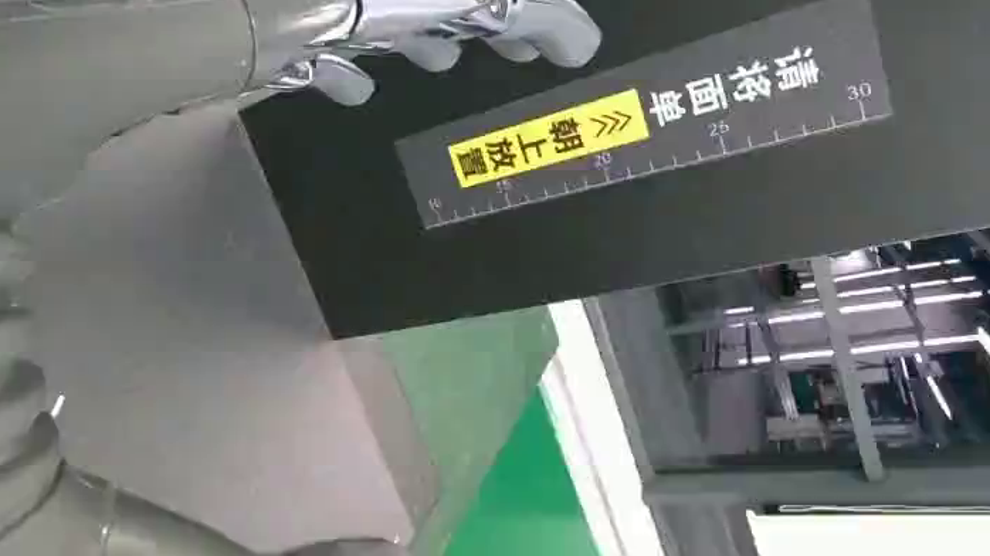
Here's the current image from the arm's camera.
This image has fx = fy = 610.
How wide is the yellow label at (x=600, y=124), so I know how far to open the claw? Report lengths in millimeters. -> Probably around 21 millimeters.
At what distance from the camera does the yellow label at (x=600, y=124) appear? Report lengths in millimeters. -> Looks like 266 millimeters.
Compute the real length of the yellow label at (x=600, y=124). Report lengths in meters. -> Approximately 0.093 meters.
